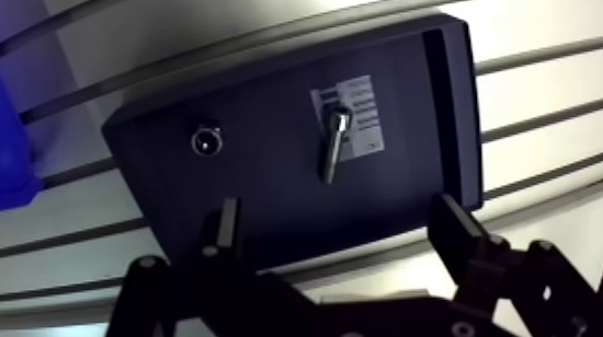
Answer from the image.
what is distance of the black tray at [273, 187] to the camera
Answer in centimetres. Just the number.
26.8
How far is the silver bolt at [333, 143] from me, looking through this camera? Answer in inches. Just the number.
9.7
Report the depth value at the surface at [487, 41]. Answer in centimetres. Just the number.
24.0
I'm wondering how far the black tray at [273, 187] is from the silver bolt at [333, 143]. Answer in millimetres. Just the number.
50
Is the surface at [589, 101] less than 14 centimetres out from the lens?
nope
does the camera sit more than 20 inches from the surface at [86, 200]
nope
